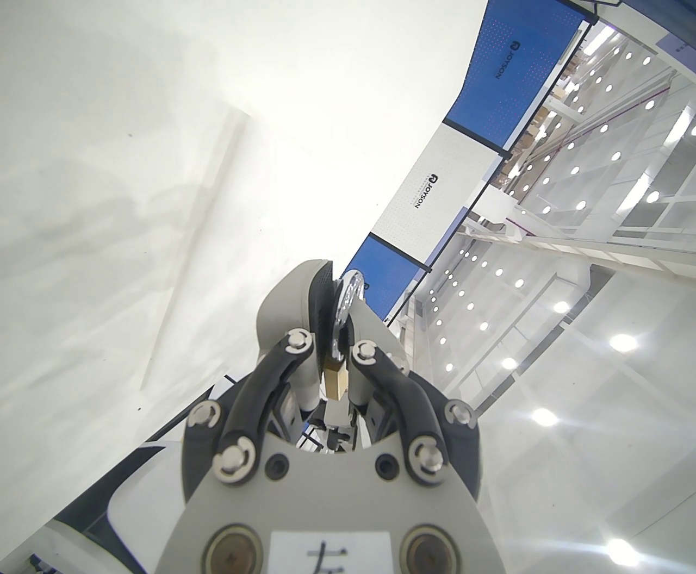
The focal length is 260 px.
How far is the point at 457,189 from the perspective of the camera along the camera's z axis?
2818mm

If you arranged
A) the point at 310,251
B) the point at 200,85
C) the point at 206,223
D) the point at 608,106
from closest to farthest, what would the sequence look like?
the point at 200,85 < the point at 206,223 < the point at 310,251 < the point at 608,106

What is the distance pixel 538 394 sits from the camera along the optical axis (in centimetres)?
688.9

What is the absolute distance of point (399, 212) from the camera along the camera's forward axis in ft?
10.122

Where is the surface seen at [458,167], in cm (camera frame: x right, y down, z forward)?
(129.2, -130.5, 275.6)

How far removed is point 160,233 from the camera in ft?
0.367

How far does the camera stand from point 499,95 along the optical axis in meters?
2.479

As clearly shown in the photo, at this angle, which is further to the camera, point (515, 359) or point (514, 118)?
point (515, 359)

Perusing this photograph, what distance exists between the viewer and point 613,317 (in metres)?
5.874

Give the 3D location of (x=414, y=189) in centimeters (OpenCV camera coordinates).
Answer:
(86.9, -112.7, 296.3)

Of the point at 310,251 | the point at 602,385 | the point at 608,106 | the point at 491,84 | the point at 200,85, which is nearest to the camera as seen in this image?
the point at 200,85

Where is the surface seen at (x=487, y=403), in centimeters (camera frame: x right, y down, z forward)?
(491.2, 380.9, 836.3)

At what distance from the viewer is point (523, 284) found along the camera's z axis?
8658mm

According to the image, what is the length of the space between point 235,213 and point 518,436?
9412mm

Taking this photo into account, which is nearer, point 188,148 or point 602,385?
point 188,148

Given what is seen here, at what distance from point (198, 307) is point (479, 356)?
10.666m

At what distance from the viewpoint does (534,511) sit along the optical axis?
5.777 meters

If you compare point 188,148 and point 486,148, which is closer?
point 188,148

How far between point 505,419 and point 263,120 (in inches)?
381.88

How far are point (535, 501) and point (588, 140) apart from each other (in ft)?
34.602

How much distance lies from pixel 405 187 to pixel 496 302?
835.8 cm

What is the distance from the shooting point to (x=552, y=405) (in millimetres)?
6419

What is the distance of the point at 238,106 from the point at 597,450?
331.95 inches
